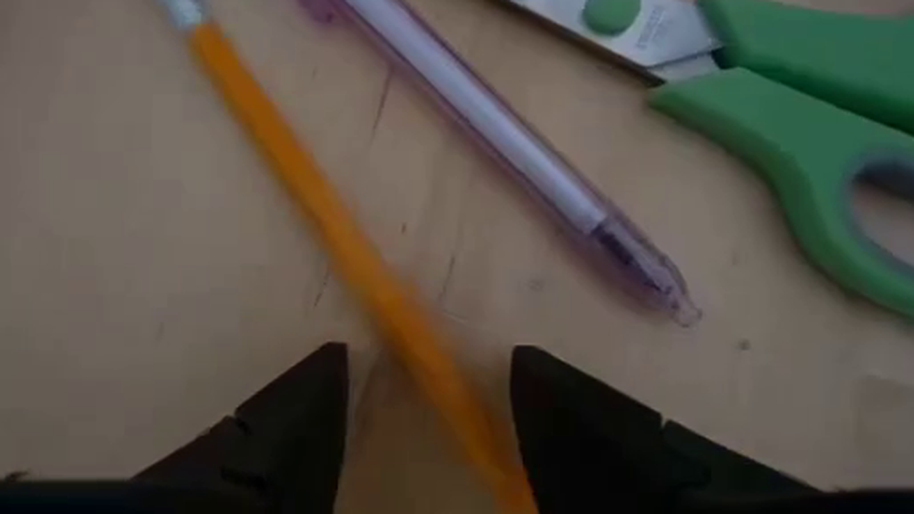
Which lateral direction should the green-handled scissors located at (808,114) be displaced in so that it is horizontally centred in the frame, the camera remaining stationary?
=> left
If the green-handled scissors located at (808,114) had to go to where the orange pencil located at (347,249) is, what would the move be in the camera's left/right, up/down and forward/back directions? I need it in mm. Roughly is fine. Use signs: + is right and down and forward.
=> (-92, 27, 1)
